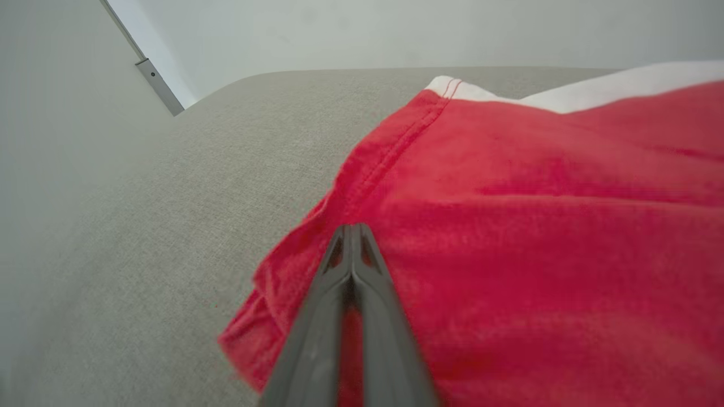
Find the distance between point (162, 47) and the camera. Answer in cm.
86
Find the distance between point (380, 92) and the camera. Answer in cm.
28
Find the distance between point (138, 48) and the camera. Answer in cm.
87
